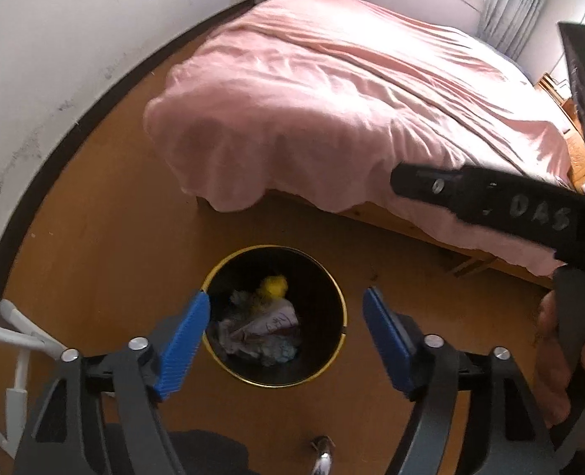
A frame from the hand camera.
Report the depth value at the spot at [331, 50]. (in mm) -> 550 mm.
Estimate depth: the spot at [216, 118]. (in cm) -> Around 33.5 cm.
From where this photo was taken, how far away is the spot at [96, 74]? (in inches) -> It's 24.9 in away.
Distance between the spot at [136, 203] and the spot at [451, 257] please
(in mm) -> It comes to 1129 mm.
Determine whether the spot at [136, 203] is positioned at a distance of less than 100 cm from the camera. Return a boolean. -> true
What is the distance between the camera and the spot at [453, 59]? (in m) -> Roughly 1.077 m.
